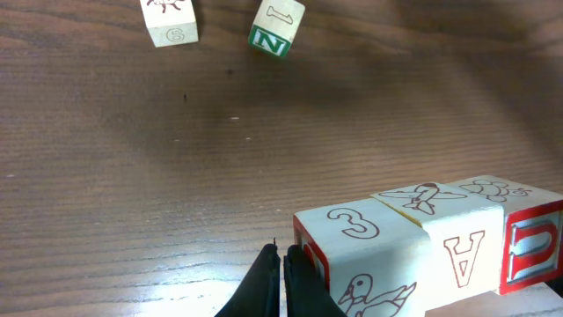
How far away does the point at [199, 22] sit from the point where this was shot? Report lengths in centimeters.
21.2 centimeters.
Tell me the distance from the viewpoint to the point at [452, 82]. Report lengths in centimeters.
The depth is 26.5 centimeters.
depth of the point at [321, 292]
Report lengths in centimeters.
Roughly 6.3 centimeters.
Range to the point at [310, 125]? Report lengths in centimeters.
It's about 22.7 centimeters away.
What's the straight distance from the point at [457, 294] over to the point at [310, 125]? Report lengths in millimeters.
Straight line: 156 millimeters.
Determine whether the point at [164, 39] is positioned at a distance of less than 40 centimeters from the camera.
Yep.
